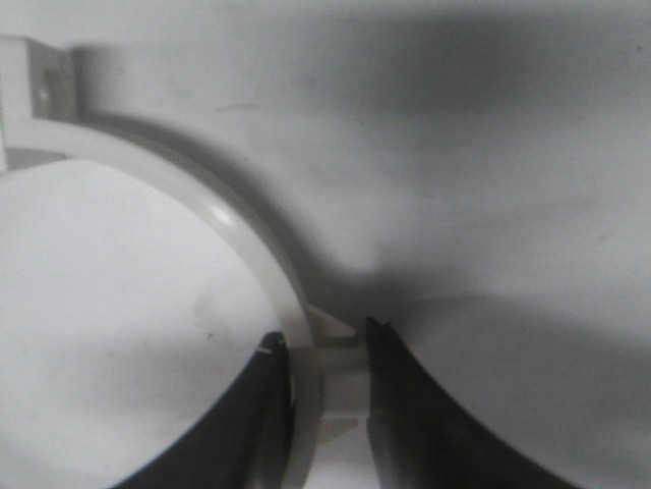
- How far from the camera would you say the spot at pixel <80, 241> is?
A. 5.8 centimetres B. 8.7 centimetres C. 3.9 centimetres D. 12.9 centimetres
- D. 12.9 centimetres
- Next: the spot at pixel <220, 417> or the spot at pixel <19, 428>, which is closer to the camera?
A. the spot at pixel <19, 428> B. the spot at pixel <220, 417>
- B. the spot at pixel <220, 417>
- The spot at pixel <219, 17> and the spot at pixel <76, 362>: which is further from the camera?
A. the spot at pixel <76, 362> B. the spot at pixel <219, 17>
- A. the spot at pixel <76, 362>
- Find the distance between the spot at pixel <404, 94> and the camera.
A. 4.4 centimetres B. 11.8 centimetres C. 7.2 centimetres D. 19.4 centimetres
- B. 11.8 centimetres
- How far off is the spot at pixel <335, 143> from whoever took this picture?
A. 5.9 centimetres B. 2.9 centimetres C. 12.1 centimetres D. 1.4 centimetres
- C. 12.1 centimetres
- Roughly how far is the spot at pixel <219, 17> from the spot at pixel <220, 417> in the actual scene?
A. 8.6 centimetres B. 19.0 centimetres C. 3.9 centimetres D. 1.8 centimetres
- A. 8.6 centimetres
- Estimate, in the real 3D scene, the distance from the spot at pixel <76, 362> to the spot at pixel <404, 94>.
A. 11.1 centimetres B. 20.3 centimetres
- A. 11.1 centimetres
